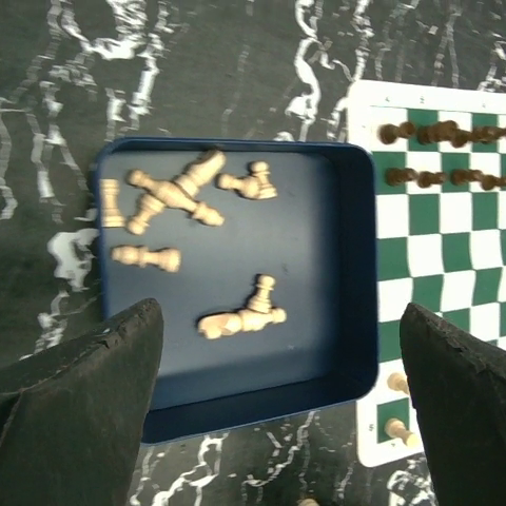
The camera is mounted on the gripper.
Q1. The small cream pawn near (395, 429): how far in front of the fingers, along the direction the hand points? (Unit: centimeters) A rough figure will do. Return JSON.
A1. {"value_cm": 6}

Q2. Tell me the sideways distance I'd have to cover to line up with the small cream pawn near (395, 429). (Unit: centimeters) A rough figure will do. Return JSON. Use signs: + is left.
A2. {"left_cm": -10}

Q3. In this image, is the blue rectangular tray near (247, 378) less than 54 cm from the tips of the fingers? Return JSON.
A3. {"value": true}

